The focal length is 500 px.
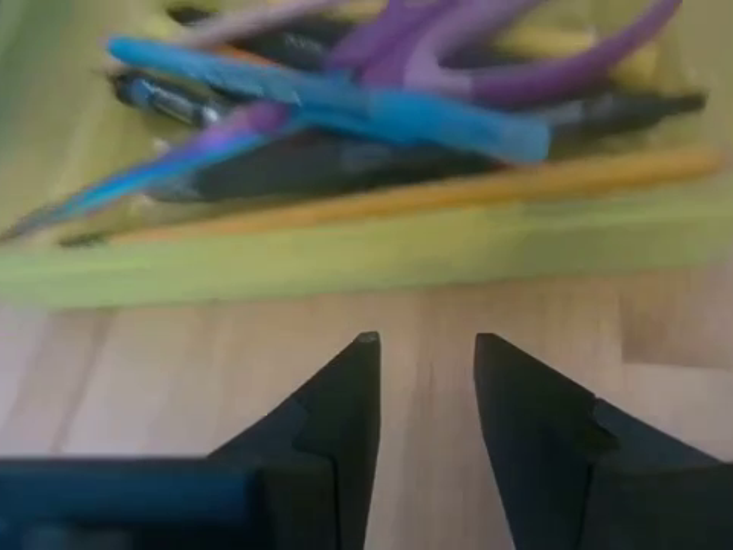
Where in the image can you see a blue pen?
(344, 106)

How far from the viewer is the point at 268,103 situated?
142 millimetres

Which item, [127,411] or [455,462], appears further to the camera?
[127,411]

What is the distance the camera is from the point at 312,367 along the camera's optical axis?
0.13 meters

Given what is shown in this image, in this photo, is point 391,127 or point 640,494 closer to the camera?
point 640,494

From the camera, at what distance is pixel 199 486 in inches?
1.40

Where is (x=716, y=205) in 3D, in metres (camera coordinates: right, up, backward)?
(0.069, 0.014, -0.093)

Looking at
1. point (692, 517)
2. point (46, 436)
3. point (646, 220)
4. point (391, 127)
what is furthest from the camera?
point (46, 436)

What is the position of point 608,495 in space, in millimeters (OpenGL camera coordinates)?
(27, -24, -53)

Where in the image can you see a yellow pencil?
[513, 182]

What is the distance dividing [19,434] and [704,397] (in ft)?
0.60

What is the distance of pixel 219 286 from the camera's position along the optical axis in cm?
14.0

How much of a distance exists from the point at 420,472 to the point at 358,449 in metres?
0.06

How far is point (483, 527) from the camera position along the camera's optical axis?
105mm

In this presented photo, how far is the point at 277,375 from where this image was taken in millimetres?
134

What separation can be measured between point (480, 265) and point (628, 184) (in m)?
0.04

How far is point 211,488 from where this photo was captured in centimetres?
3.5

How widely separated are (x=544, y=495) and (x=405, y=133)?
0.285ft

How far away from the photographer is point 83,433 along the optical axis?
14.3 centimetres
